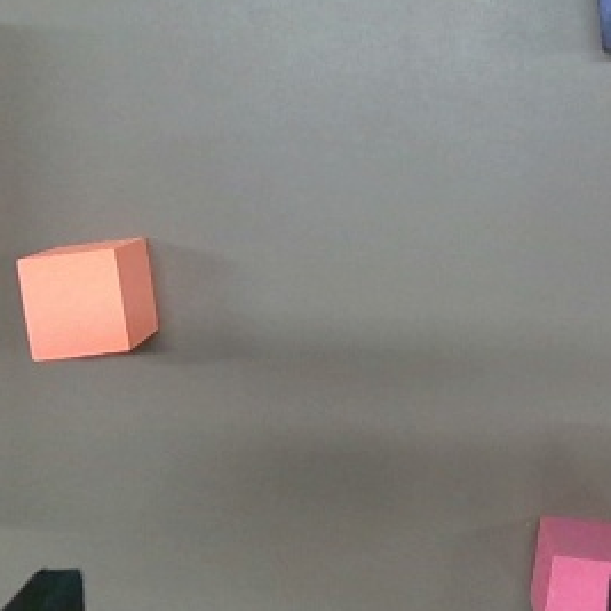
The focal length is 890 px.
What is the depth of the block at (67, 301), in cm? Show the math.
Physical size ≈ 7.7 cm
Opposite edges: (22, 308), (152, 291)
Apparent size = sqrt((152 - 22)^2 + (308 - 291)^2) = 131 px
Distance from the camera = focal length * physical size / apparent size = 890 * 7.7 / 131 = 52.3 cm
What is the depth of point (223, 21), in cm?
55.8
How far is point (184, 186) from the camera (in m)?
0.572
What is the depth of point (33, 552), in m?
0.607
